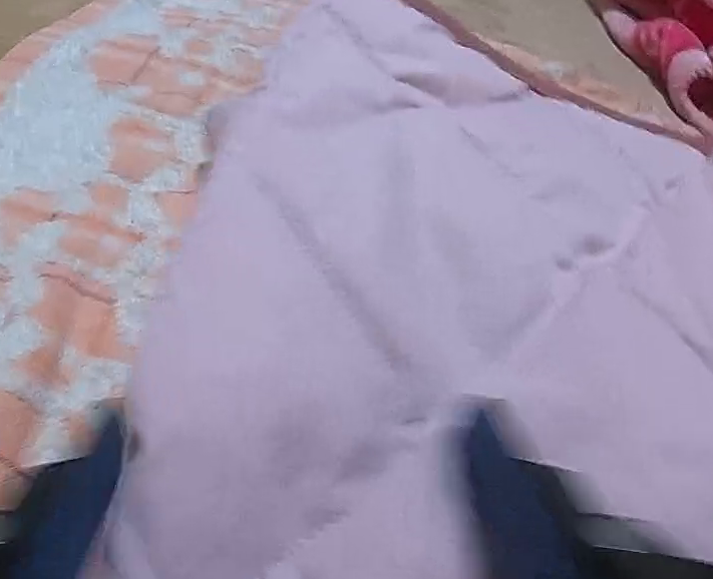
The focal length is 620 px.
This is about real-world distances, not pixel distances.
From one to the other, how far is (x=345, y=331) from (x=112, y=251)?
0.118m

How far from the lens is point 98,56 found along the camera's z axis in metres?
0.319

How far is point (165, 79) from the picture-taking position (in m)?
0.323

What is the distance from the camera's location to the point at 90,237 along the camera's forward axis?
0.761 ft

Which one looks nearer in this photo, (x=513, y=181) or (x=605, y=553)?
(x=605, y=553)

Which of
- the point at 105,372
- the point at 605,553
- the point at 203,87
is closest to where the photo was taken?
the point at 605,553

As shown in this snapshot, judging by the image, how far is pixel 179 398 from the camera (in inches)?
5.83

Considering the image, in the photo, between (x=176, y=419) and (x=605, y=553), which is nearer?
(x=605, y=553)

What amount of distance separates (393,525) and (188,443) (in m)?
0.052

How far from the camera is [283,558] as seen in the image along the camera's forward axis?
0.132 meters

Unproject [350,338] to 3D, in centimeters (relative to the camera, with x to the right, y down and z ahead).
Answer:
(-0.2, 1.3, 16.2)

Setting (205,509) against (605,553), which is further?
(205,509)

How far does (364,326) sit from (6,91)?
242 mm

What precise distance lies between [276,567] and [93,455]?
0.056m

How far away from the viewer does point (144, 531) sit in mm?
130

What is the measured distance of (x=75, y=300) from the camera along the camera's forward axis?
0.209 m

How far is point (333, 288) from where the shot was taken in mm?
171

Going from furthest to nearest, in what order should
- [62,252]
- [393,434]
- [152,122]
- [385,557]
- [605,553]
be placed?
[152,122], [62,252], [393,434], [385,557], [605,553]

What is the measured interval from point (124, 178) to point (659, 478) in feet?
0.793

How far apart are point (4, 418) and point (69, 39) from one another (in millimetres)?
255

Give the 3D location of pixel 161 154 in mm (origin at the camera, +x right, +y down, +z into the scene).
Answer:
(-92, -64, 280)

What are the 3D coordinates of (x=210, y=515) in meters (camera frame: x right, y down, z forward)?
(-0.033, 0.052, 0.133)

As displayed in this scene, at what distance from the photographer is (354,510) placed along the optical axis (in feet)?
0.448
